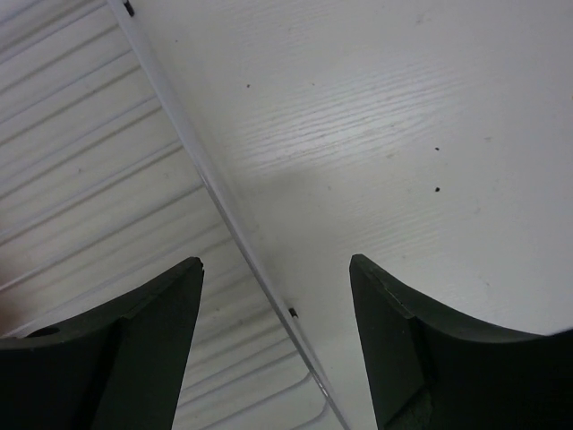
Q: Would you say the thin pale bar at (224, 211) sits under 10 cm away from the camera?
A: nope
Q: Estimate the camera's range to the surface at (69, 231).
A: 25.3 cm
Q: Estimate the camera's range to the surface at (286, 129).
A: 24.2 cm
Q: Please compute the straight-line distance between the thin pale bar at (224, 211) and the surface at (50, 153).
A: 12.8 cm
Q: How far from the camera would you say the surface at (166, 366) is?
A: 10.5 cm
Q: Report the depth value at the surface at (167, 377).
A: 10.5 cm
